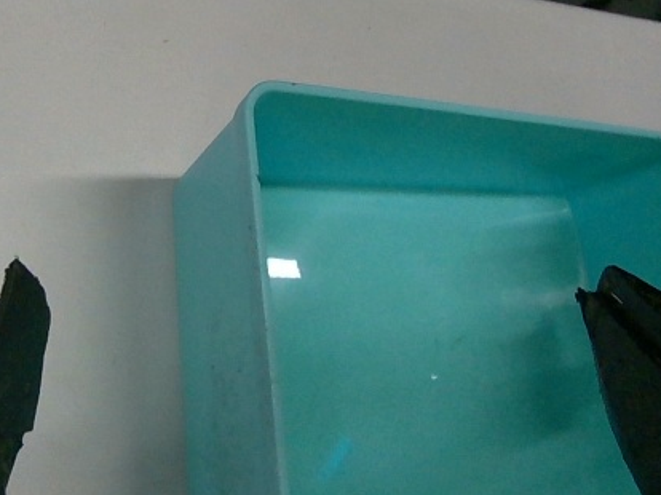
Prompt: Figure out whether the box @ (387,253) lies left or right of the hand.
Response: right

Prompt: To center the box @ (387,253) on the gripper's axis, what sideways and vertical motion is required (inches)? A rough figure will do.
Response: right by 2 in and down by 6 in

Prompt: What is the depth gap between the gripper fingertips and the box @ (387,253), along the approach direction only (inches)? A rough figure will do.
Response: 8 in

